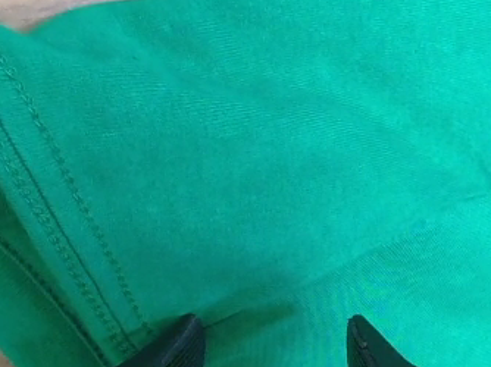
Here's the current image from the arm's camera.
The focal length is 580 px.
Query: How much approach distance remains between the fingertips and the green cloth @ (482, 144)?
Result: approx. 6.4 cm
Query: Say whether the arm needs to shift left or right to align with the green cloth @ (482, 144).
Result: right
